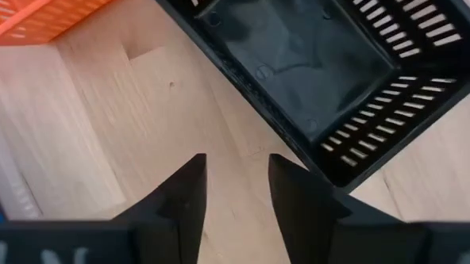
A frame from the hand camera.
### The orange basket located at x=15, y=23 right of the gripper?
No

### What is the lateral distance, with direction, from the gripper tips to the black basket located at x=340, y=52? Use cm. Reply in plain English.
The sideways correction needed to align the end effector with the black basket located at x=340, y=52 is 8.0 centimetres to the right.

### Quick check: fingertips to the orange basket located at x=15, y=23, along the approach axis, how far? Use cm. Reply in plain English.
Only counting the approach direction, the orange basket located at x=15, y=23 is forward of the fingertip plane by 5.2 centimetres.

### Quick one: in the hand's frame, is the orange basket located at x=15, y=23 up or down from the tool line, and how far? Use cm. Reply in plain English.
The up/down offset of the orange basket located at x=15, y=23 from the tool axis, in gripper coordinates, is 5.8 centimetres up.

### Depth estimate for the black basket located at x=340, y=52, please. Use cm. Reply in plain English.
The black basket located at x=340, y=52 has a depth from the camera of 18.5 centimetres.

